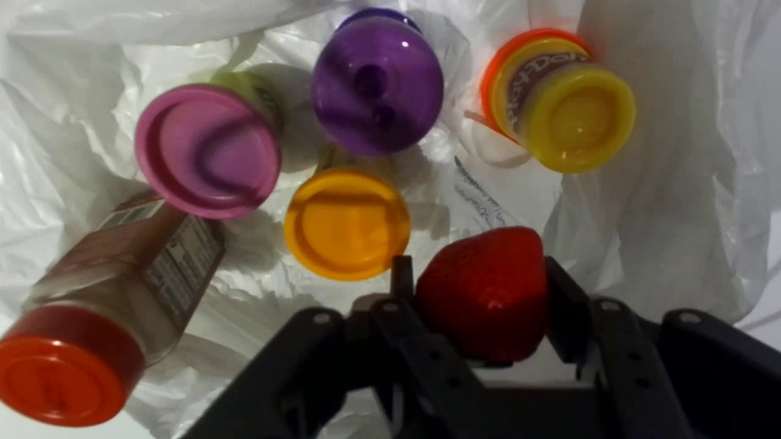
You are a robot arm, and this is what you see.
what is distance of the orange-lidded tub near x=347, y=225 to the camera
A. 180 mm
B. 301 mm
A
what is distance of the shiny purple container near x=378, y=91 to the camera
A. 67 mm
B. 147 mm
B
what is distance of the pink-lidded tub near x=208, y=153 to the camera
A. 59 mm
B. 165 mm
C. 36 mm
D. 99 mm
B
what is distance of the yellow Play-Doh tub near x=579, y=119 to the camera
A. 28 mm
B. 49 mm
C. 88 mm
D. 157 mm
D
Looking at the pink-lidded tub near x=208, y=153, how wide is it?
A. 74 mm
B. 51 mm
B
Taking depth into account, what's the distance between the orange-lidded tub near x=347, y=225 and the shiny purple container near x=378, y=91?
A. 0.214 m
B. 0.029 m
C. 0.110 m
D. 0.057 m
D
